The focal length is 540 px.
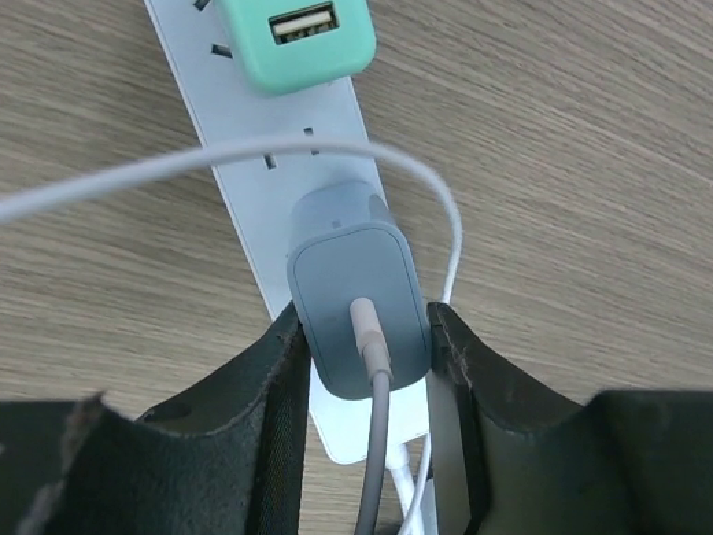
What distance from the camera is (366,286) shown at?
0.382 feet

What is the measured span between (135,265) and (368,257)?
0.318 ft

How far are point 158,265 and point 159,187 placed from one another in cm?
2.6

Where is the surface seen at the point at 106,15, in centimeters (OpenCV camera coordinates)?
(-7.1, -7.2, 15.4)

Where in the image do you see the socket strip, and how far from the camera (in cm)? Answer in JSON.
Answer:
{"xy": [242, 180], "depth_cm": 15.3}

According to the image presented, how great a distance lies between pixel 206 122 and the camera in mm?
147

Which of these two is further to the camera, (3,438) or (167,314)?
(167,314)

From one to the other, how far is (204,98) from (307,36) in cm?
5.9

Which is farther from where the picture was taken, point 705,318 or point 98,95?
point 705,318

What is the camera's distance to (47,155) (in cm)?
16.1

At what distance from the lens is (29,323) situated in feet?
0.57

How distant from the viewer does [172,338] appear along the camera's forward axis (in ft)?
0.61

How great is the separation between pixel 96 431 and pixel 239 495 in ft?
0.10

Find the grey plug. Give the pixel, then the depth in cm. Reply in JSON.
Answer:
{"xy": [359, 316], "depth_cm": 11.4}

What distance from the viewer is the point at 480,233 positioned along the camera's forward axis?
0.20m

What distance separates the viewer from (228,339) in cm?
19.2

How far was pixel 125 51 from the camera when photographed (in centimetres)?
15.8

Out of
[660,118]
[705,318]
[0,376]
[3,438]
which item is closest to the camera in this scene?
[3,438]

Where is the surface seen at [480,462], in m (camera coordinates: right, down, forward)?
(0.018, 0.028, 0.078)
